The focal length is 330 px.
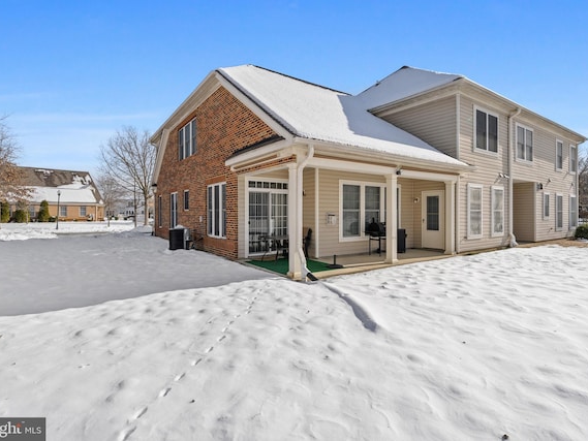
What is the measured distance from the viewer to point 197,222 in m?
12.6

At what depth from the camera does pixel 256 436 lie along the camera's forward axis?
225 centimetres

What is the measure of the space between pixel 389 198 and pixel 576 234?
14.0 meters

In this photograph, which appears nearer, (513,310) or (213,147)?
(513,310)

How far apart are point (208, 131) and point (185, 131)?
323 cm

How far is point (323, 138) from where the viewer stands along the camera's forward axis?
707cm

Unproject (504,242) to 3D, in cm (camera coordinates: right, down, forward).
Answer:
(823, 84, 1258)

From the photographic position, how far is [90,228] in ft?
94.7

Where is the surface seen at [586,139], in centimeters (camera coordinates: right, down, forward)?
(1570, -433, 1717)

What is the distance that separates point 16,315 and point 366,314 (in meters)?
5.01

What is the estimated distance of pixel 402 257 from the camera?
9926 millimetres

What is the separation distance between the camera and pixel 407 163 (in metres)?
8.89

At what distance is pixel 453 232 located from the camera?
10.5m

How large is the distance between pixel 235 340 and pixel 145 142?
31.4 m

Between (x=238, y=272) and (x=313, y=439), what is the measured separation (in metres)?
5.89

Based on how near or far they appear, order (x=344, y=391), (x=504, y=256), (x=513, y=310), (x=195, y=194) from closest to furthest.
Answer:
(x=344, y=391) → (x=513, y=310) → (x=504, y=256) → (x=195, y=194)

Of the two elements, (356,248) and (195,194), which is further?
(195,194)

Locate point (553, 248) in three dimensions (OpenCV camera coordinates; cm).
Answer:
(973, 105, 1204)

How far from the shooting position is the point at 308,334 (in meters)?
4.02

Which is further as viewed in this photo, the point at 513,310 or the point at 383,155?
the point at 383,155

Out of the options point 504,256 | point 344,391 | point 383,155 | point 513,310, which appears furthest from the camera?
point 504,256

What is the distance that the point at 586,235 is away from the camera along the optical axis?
51.4 feet

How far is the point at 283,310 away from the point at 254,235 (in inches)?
214
